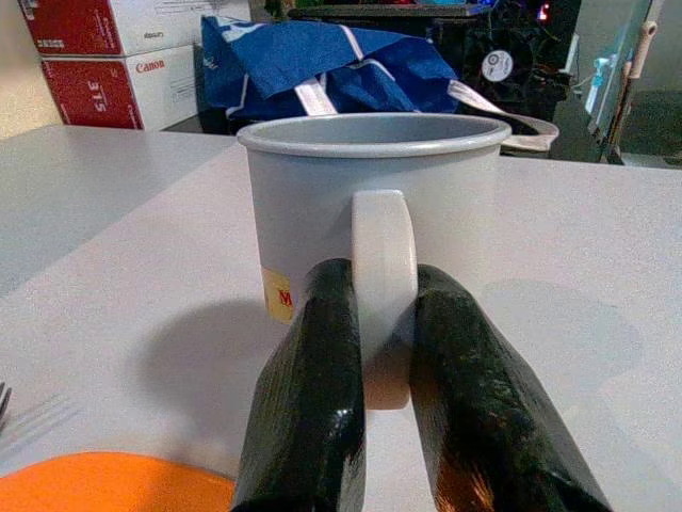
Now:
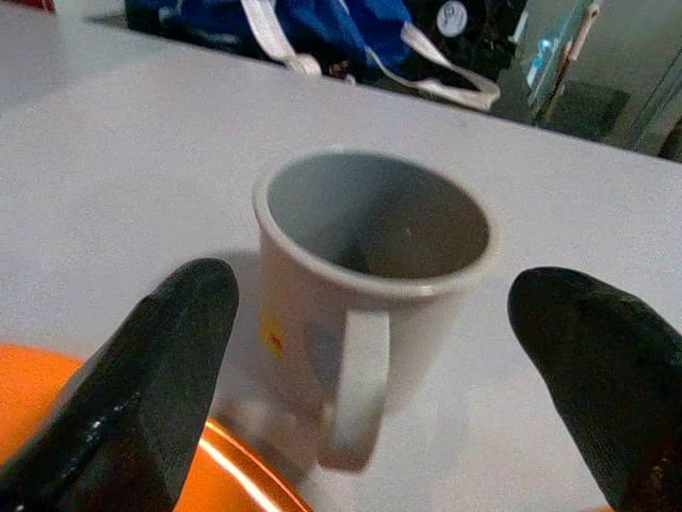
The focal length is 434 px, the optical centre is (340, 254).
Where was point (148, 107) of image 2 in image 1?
[222, 201]
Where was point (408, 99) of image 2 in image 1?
hidden
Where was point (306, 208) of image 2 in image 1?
hidden
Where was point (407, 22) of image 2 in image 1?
[453, 79]
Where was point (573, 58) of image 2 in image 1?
[636, 76]
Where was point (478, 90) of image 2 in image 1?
[536, 132]
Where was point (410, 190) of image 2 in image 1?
hidden
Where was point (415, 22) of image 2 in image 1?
[460, 77]
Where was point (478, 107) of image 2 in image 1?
[538, 148]
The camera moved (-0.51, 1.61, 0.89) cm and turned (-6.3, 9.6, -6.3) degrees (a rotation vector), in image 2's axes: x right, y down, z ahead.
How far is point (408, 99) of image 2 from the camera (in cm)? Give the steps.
In image 1: hidden, so can't triangulate
Depth by eye: about 47.0 cm
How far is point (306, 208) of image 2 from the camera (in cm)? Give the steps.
In image 1: hidden, so can't triangulate
Depth by eye: about 16.4 cm
